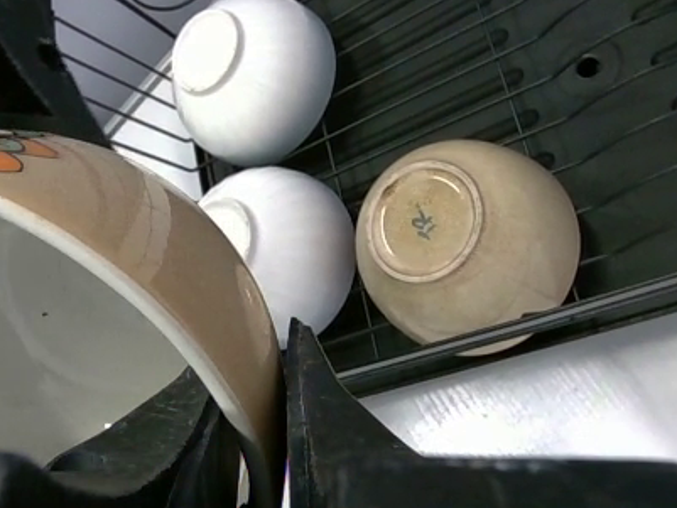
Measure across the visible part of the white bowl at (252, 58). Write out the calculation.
Real size ≈ 10.4 cm
Edges: (173, 79), (333, 79)
Size in the image = 333 - 173 = 160 px
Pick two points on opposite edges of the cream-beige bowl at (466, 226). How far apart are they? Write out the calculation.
Real size ≈ 10.9 cm
Edges: (358, 265), (570, 204)
Size in the image = √((570 - 358)² + (265 - 204)²) = 221 px
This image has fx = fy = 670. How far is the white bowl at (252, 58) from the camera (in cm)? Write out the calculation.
Distance from the camera = focal length × real size / size in the image = 670 × 10.4 / 160 = 43.5 cm
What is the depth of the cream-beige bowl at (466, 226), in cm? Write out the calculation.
Distance from the camera = focal length × real size / size in the image = 670 × 10.9 / 221 = 33.0 cm
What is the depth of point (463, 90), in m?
0.423
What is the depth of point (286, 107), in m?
0.418
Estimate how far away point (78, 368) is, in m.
0.163
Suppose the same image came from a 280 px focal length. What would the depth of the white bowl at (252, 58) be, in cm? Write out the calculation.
Distance from the camera = focal length × real size / size in the image = 280 × 10.4 / 160 = 18.2 cm
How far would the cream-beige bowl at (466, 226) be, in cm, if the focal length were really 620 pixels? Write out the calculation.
Distance from the camera = focal length × real size / size in the image = 620 × 10.9 / 221 = 30.6 cm
